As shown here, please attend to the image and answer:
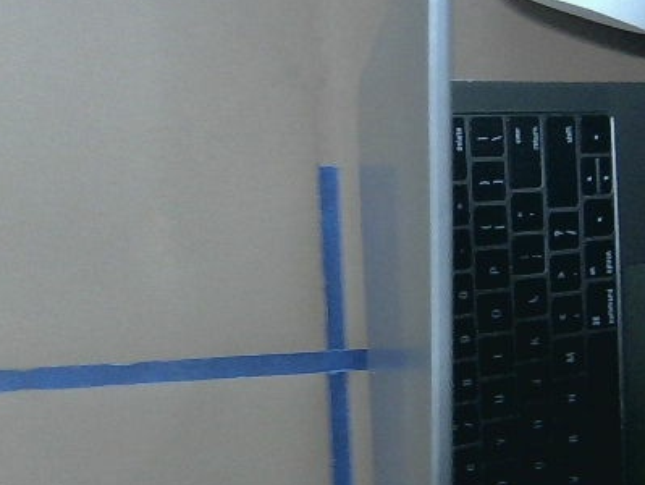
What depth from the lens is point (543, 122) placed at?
1.105 feet

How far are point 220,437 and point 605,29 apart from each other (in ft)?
0.912

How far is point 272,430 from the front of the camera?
0.343 metres

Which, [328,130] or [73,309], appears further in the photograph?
[328,130]

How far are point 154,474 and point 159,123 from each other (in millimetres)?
155

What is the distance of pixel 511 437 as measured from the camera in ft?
1.080

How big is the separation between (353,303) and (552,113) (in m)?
0.126

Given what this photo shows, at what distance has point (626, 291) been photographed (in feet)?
1.127

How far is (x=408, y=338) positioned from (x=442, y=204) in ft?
0.141

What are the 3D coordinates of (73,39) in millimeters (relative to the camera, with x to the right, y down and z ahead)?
(-109, -89, 336)

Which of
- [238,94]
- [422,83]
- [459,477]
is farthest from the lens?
[238,94]

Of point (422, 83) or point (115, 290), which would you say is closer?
point (422, 83)

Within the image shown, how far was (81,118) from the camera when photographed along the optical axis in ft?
1.100

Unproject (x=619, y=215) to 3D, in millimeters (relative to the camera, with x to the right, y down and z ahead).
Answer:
(138, -12, 342)

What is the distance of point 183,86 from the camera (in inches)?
13.51

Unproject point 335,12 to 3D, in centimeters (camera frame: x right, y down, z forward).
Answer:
(0.6, -11.0, 35.8)

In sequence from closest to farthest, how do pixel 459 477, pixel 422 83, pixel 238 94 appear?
pixel 422 83 → pixel 459 477 → pixel 238 94

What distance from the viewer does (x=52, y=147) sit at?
1.091 ft

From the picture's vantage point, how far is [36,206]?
0.330m

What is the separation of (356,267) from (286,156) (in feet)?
0.201

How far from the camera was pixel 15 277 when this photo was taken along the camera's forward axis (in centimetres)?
32.8

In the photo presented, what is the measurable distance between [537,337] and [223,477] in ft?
0.504
